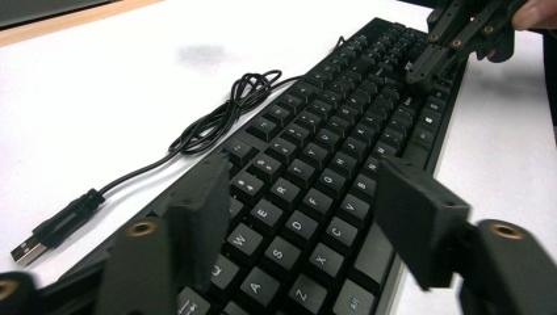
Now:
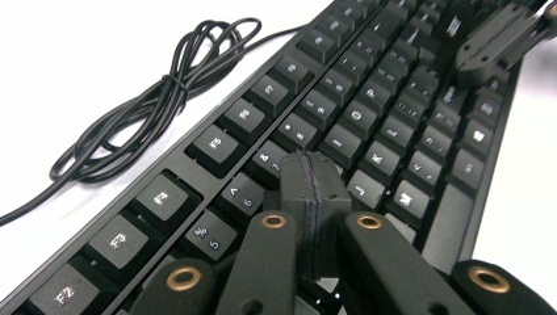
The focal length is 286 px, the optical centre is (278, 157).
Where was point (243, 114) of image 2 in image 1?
[277, 112]
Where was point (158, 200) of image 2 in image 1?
[236, 148]
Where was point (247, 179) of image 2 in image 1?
[284, 140]
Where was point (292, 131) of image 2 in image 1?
[306, 119]
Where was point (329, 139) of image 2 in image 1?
[329, 123]
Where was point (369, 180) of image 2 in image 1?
[357, 141]
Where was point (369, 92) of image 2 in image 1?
[352, 100]
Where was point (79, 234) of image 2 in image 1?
[196, 164]
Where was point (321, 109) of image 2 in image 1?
[323, 109]
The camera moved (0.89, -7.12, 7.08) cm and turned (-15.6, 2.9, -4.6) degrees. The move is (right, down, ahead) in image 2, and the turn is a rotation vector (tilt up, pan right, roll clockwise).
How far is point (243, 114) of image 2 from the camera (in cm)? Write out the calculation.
Same point in image 1: (277, 112)
Lens distortion: small
With the camera's turn undone = (277, 112) rotated by (15.6, -2.9, 4.6) degrees = (269, 26)
Disparity in y = 26 - 114 = -88 px
Pixels from centre = 26 - 157 = -131 px
Depth = (focal length · move down - pixels from centre · move ahead) / disparity = (286 · (-7.12) - (-131) · 7.08) / (-88) = (-2036.32 - (-927.48)) / (-88) = -1108.84 / (-88) = 12.6 cm
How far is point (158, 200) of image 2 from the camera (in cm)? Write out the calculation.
Same point in image 1: (236, 148)
Lens distortion: small
With the camera's turn undone = (236, 148) rotated by (15.6, -2.9, 4.6) degrees = (223, 63)
Disparity in y = 63 - 200 = -137 px
Pixels from centre = 63 - 157 = -94 px
Depth = (focal length · move down - pixels from centre · move ahead) / disparity = (286 · (-7.12) - (-94) · 7.08) / (-137) = (-2036.32 - (-665.52)) / (-137) = -1370.8 / (-137) = 10.0 cm
